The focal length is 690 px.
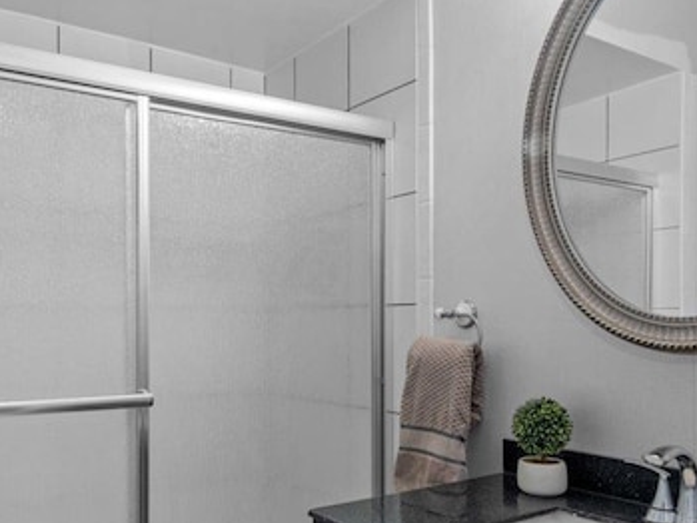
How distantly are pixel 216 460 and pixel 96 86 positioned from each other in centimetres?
87

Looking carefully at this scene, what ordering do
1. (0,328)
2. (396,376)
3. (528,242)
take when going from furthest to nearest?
(396,376)
(528,242)
(0,328)

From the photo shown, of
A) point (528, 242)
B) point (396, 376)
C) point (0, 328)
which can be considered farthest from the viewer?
point (396, 376)

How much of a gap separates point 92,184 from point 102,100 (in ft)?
0.59

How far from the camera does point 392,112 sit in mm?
1913

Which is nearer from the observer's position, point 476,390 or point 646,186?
point 646,186

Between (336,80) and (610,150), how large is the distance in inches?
36.9

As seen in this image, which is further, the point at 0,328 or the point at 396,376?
the point at 396,376

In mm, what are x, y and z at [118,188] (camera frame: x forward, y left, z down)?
(1471, 495, -156)

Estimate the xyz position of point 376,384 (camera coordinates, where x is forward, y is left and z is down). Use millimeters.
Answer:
(1876, -73, 336)

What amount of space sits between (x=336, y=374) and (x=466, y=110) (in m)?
0.73

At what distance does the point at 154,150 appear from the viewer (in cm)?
153

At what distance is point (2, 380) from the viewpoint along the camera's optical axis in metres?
1.30

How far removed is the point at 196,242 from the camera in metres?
1.58

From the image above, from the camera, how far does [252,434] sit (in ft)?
5.38

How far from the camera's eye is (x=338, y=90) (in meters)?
2.09

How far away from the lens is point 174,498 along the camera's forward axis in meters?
1.50

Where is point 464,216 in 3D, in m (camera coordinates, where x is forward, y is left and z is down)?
(1.70, -0.27, -0.10)

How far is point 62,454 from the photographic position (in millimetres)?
1362

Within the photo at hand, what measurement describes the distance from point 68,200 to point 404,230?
0.86 metres

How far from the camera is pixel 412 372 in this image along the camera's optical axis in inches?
63.3

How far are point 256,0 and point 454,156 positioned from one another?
0.70 metres

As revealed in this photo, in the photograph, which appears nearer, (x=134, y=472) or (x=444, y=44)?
(x=134, y=472)
